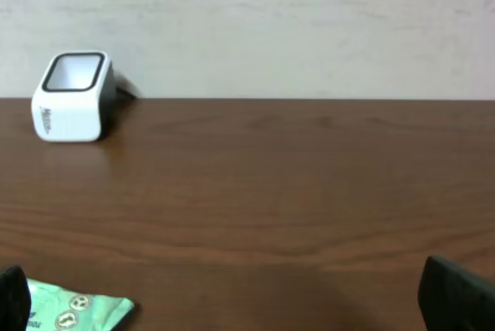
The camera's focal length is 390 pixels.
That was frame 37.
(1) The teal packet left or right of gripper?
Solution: left
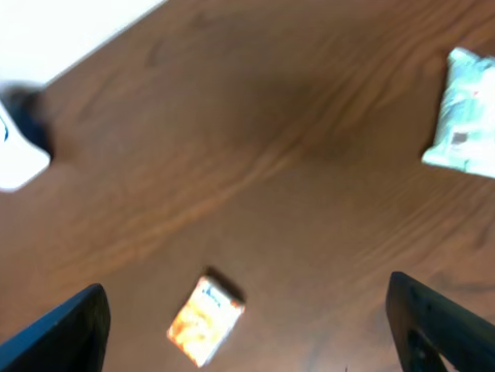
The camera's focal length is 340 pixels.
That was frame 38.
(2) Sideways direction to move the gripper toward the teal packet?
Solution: right
